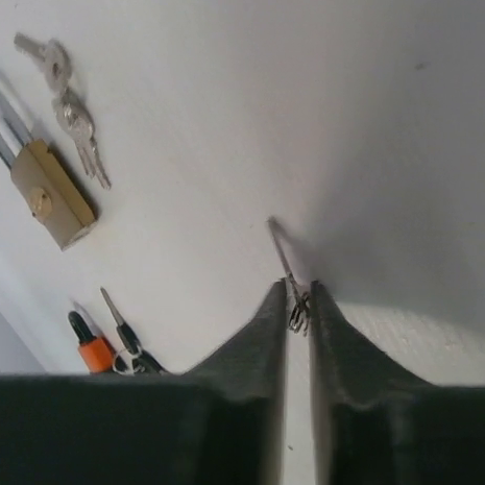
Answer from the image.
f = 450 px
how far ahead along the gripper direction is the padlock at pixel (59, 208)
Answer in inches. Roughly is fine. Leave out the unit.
3
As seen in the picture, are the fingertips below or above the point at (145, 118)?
below
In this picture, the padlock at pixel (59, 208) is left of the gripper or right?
left
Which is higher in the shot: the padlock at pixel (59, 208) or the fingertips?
the padlock at pixel (59, 208)
